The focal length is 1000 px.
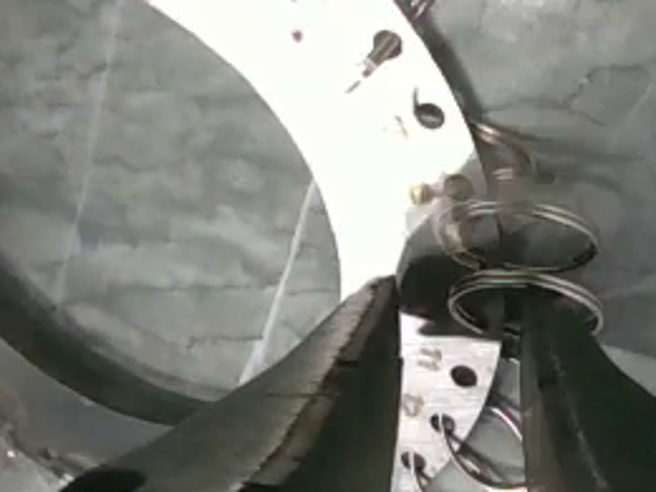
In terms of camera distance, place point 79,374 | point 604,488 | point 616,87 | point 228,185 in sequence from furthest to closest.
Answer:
point 79,374
point 228,185
point 616,87
point 604,488

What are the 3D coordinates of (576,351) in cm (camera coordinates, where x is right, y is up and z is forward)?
(2.8, -1.2, 10.9)

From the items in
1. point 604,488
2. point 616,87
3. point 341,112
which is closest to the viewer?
point 604,488

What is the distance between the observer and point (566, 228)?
139mm

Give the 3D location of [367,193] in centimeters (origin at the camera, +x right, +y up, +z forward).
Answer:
(0.6, 0.8, 15.1)

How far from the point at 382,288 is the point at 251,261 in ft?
0.13

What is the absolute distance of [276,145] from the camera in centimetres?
15.7

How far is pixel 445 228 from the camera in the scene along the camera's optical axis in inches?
5.80

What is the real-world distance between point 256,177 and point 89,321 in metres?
0.06

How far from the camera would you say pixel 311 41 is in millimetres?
141

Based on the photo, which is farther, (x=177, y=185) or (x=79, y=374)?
(x=79, y=374)

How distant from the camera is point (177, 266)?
18.4 centimetres

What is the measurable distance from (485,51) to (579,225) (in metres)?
0.03

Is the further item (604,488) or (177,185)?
(177,185)

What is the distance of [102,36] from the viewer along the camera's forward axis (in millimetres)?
162

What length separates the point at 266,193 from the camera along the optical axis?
0.16 m

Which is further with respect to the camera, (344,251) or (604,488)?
(344,251)

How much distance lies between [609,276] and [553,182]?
0.02 meters

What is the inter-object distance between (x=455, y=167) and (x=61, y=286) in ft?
0.31

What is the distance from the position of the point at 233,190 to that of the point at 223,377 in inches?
1.75

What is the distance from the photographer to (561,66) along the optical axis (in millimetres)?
126

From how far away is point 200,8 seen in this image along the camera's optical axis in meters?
0.15

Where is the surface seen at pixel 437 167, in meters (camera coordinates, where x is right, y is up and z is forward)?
(0.016, 0.011, 0.142)
